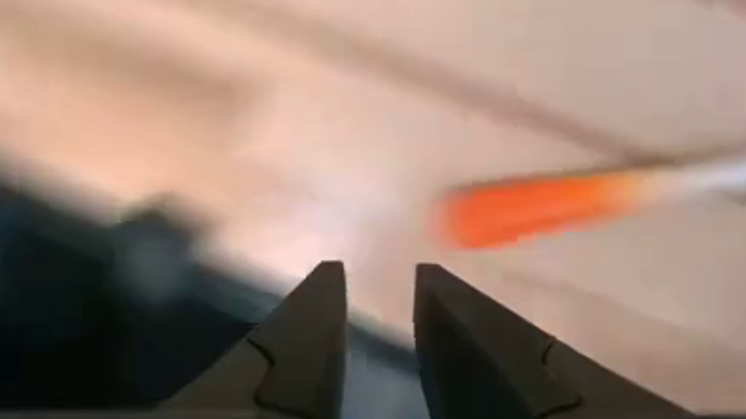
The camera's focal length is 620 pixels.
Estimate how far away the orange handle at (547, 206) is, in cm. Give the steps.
Actual size ≈ 5.7 cm
Opposite edges: (443, 222), (637, 194)
Size in pixels = √((637 − 443)² + (222 − 194)²) = 196 px
Distance from the camera = focal length × actual size / size in pixels = 620 × 5.7 / 196 = 18.0 cm
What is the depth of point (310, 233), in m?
0.218
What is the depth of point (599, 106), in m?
0.161
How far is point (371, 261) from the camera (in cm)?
21.8
